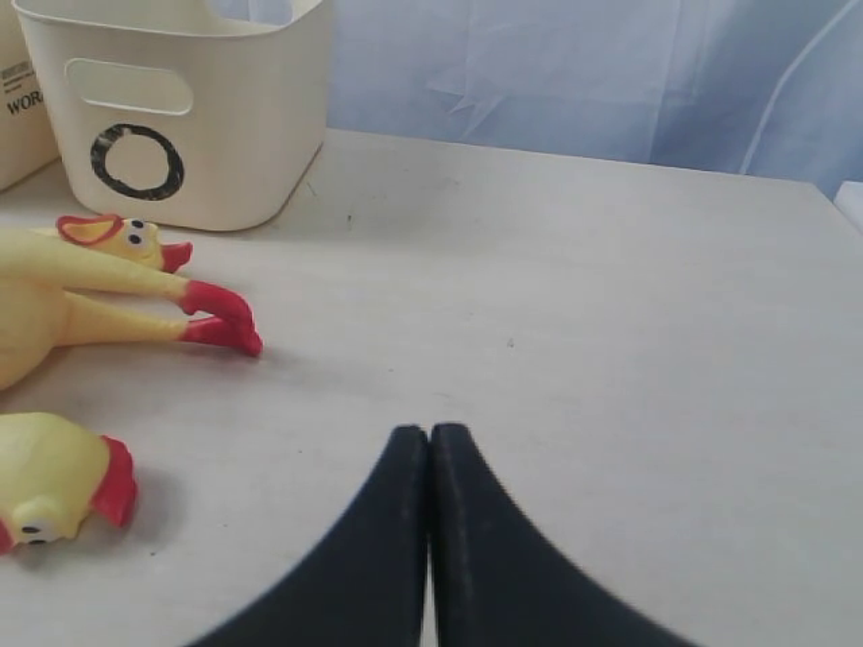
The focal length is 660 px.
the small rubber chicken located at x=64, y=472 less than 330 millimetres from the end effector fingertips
Yes

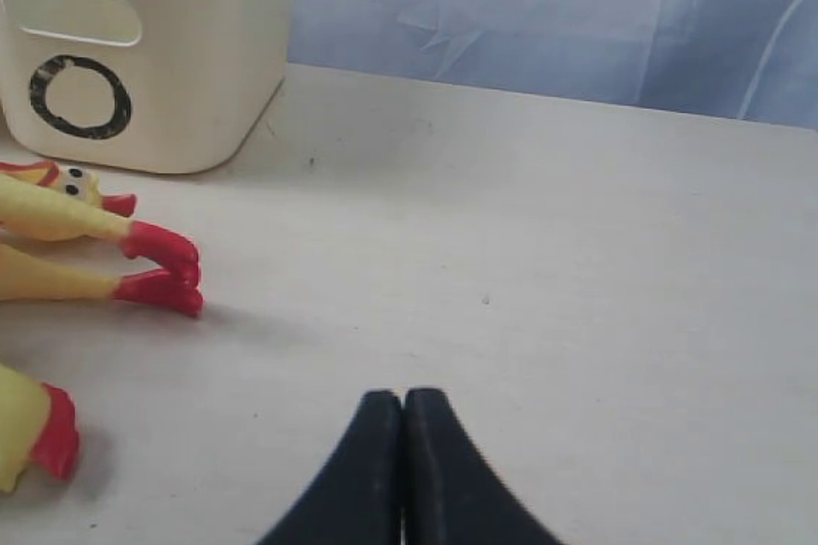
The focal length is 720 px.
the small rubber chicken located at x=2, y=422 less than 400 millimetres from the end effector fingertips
Yes

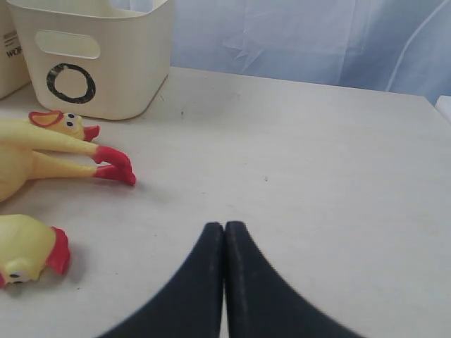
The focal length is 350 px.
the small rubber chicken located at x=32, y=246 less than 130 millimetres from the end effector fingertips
No

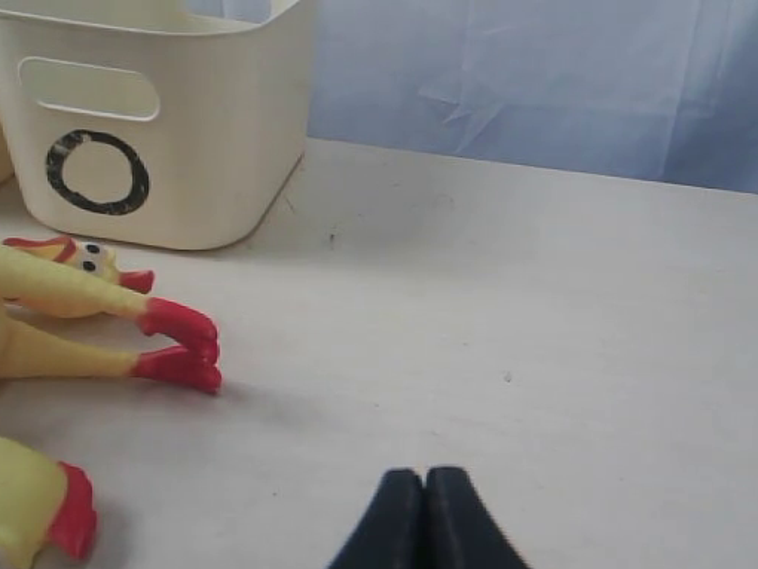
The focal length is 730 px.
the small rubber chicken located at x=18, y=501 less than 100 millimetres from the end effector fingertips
No

